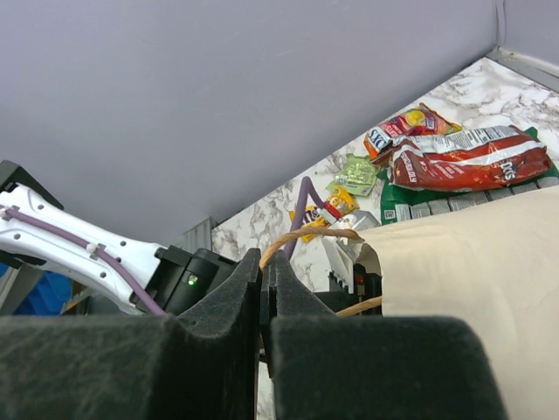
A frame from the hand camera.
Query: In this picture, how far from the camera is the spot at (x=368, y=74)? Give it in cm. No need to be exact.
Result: 69
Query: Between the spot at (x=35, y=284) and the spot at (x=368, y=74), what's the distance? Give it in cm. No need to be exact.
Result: 237
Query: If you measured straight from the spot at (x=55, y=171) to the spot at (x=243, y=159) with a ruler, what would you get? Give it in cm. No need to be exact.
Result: 39
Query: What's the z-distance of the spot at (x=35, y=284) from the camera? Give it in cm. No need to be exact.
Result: 214
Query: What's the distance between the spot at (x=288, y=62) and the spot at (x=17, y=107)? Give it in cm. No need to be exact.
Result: 50
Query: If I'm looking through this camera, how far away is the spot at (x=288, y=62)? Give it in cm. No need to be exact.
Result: 65
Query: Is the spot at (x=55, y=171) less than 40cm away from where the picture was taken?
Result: no
